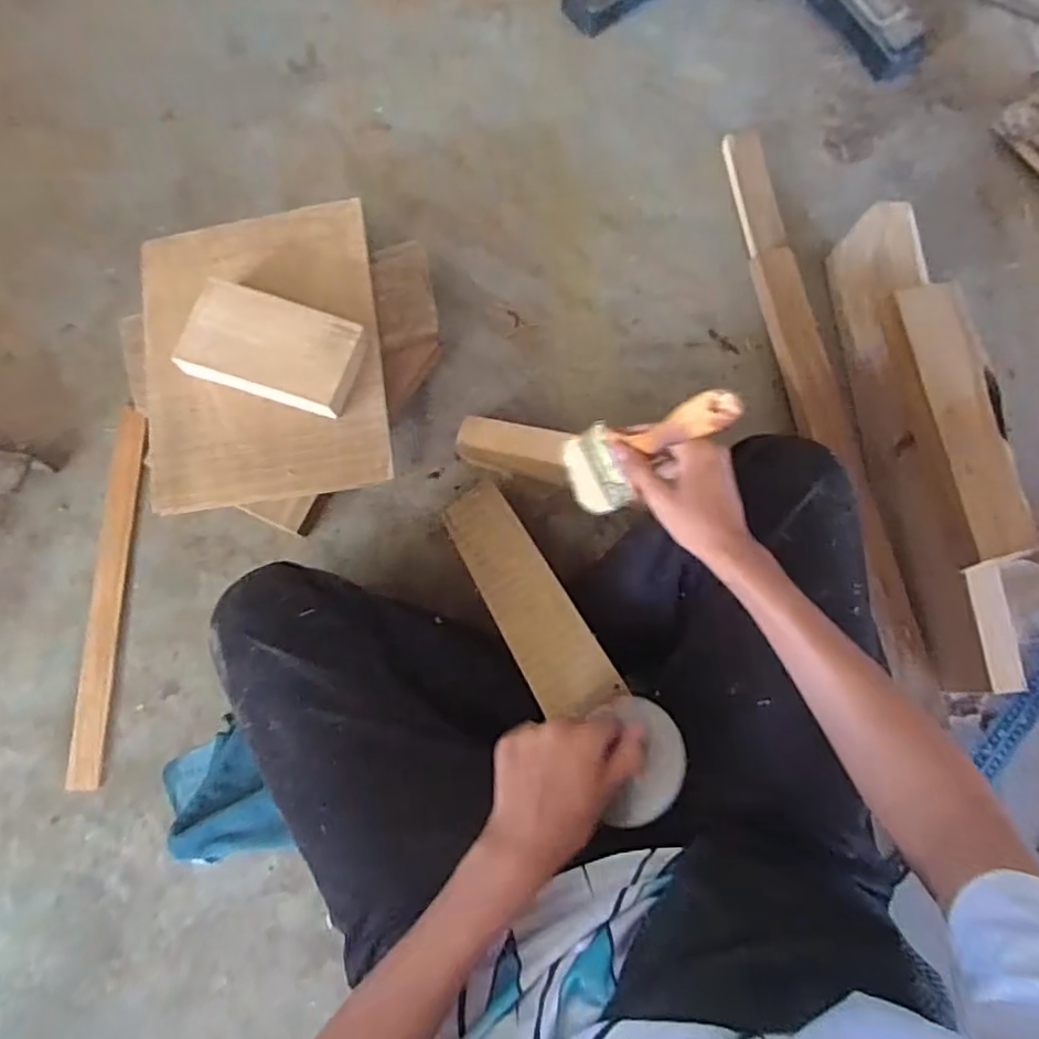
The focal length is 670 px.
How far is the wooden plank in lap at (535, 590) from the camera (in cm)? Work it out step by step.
Edge pixels: (463, 492), (591, 708)
Real span ≈ 24.4 cm
Span in pixels = √((591 − 463)² + (708 − 492)²) = 251 px
Distance from the camera = focal length × real span ÷ span in pixels = 670 × 24.4 ÷ 251 = 65.1 cm
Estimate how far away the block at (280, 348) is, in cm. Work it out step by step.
Edge pixels: (187, 319), (358, 374)
Real span ≈ 17.6 cm
Span in pixels = √((358 − 187)² + (374 − 319)²) = 180 px
Distance from the camera = focal length × real span ÷ span in pixels = 670 × 17.6 ÷ 180 = 65.5 cm
